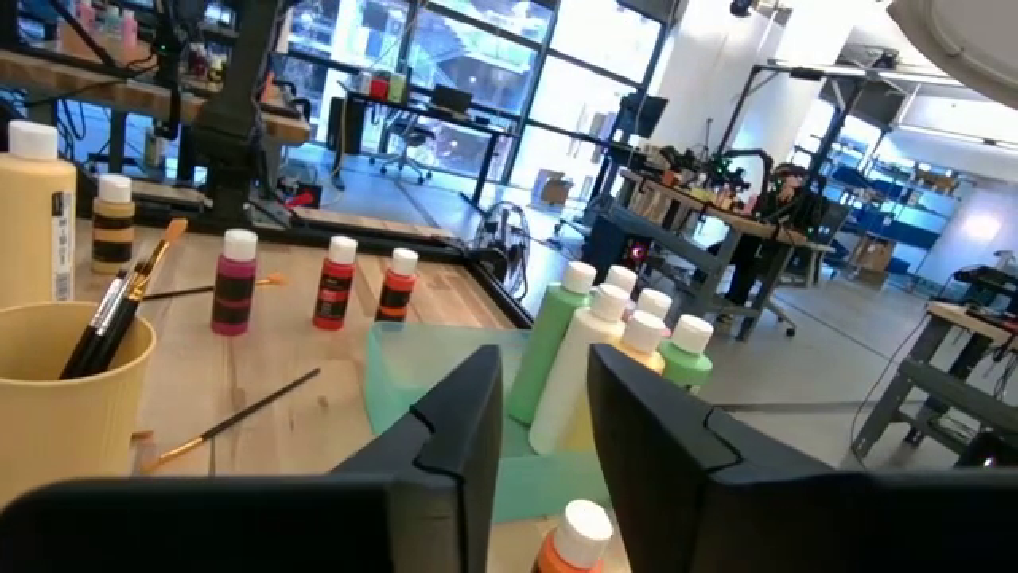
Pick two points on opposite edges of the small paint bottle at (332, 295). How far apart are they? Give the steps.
Physical span ~ 10.1 cm
Edge pixels: (326, 328), (344, 237)
Span in the image = sqrt((344 - 326)**2 + (328 - 237)**2) = 93 px
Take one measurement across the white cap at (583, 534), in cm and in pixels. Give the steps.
Physical span ~ 2.6 cm
Edge pixels: (558, 524), (606, 545)
Span in the image = sqrt((606 - 558)**2 + (545 - 524)**2) = 52 px
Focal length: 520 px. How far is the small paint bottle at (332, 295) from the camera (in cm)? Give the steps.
Depth = focal length * physical span / span in the image = 520 * 10.1 / 93 = 56.5 cm
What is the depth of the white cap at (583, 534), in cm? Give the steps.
Depth = focal length * physical span / span in the image = 520 * 2.6 / 52 = 26.0 cm
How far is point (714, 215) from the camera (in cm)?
316.0
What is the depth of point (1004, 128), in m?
4.631
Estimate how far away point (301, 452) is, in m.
0.389
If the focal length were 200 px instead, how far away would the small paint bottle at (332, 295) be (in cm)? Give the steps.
Depth = focal length * physical span / span in the image = 200 * 10.1 / 93 = 21.7 cm
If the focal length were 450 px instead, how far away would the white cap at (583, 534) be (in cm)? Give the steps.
Depth = focal length * physical span / span in the image = 450 * 2.6 / 52 = 22.5 cm
